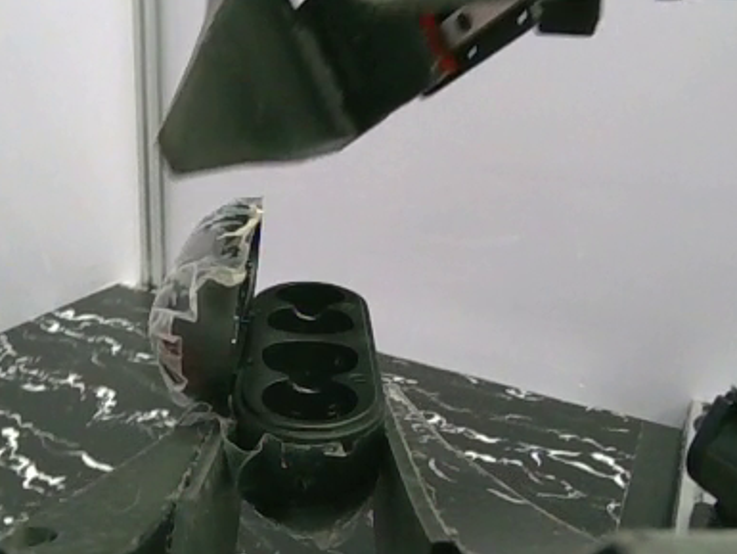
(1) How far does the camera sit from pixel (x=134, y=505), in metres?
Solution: Around 0.083 metres.
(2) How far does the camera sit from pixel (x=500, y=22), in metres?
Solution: Around 0.226 metres.
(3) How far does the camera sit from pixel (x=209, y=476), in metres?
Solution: Around 0.096 metres.
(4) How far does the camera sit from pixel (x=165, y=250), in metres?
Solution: Around 1.072 metres.
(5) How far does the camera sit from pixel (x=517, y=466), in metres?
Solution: Around 0.686 metres.
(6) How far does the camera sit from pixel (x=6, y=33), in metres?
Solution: Around 0.790 metres.
